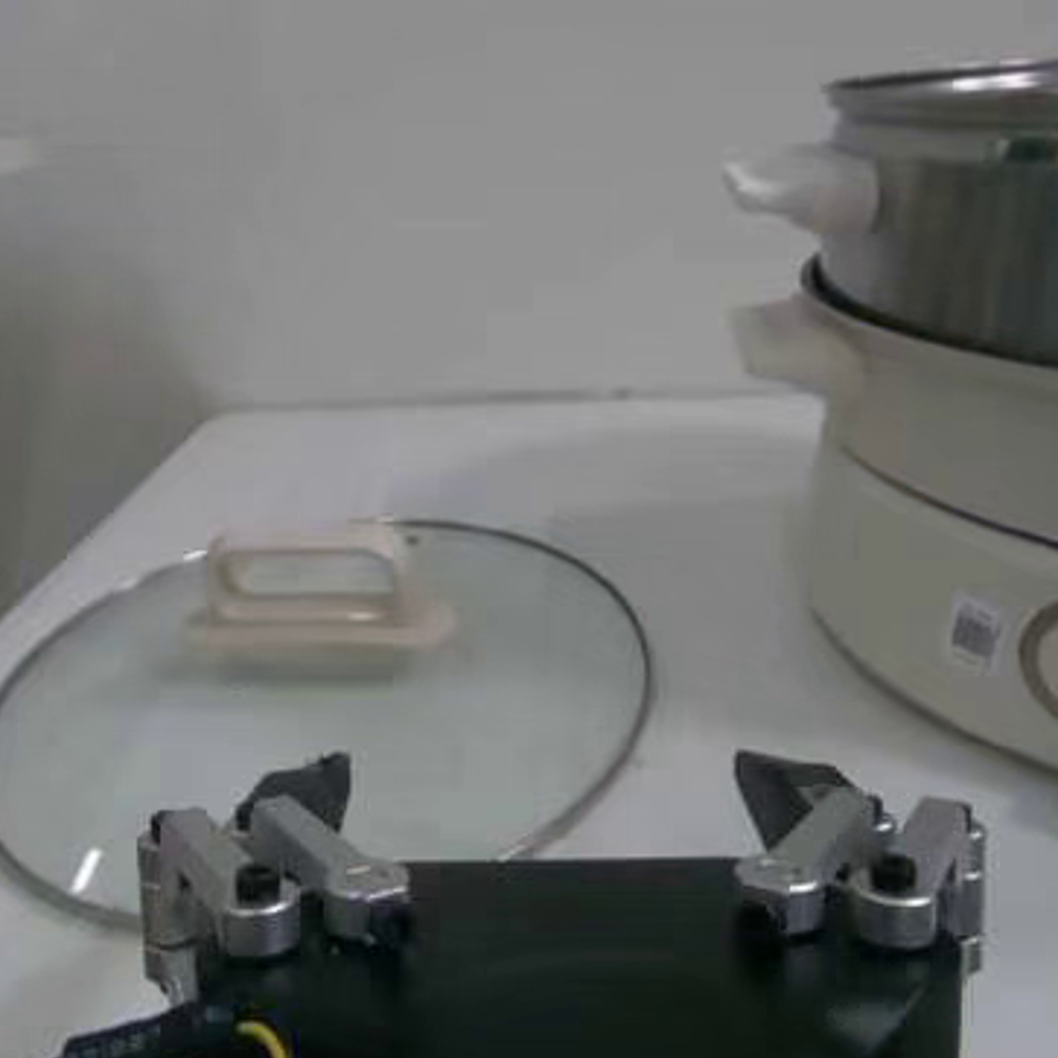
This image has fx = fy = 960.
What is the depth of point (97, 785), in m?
0.365
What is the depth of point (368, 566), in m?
0.416
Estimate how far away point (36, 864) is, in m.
0.331
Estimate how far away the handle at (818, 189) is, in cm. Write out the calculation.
Actual span ≈ 5.0 cm
Endpoints: (730, 189), (878, 189)
Span in pixels = 878 − 730 = 148 px
Depth = focal length × actual span ÷ span in pixels = 960 × 5.0 ÷ 148 = 32.4 cm
